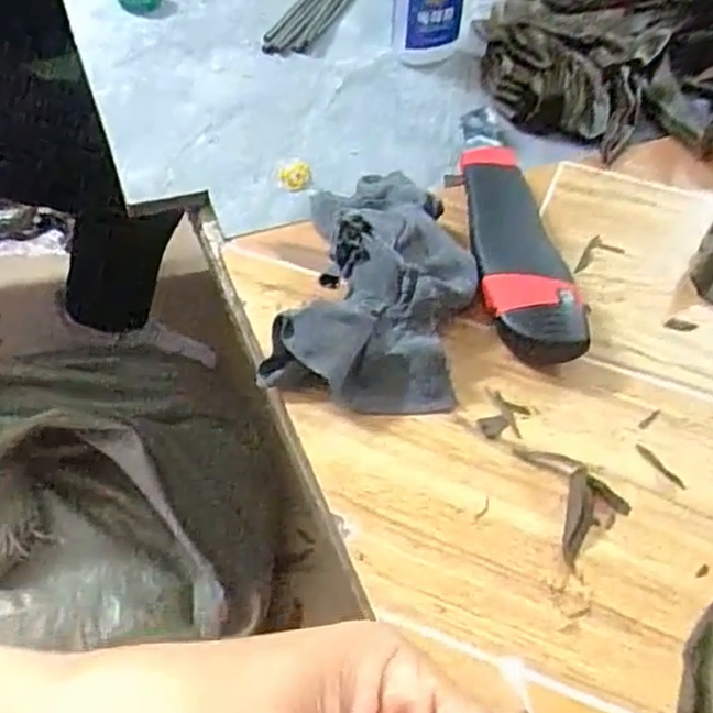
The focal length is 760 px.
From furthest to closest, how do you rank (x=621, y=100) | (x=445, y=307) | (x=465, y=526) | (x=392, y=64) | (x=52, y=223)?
(x=52, y=223) → (x=392, y=64) → (x=621, y=100) → (x=445, y=307) → (x=465, y=526)

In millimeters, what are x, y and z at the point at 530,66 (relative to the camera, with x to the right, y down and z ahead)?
(102, -169, 442)

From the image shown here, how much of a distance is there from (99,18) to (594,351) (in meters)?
0.419

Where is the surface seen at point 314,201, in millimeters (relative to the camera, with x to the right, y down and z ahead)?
(-22, -80, 392)

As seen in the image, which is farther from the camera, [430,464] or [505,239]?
[505,239]

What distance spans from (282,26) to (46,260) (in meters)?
0.971

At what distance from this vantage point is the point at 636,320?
345 mm

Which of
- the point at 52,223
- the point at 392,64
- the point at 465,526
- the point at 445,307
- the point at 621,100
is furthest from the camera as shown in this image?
the point at 52,223

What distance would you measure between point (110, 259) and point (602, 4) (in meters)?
0.746

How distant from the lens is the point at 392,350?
1.020ft

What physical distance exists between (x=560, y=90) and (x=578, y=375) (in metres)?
0.196

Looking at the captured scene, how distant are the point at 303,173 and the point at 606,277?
167mm

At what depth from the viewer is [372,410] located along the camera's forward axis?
1.011ft

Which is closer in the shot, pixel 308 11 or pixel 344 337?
pixel 344 337

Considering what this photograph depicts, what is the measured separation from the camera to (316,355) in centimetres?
30.0

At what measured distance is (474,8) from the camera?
539 millimetres

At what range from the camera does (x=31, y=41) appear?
0.814 m

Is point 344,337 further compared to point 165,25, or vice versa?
point 165,25

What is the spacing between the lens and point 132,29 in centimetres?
51.5

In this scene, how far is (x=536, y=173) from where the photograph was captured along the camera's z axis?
0.416m

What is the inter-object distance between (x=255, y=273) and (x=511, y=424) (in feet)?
0.456

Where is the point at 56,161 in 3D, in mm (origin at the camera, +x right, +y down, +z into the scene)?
(-354, -231, 897)

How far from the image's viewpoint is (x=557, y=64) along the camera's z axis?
438mm
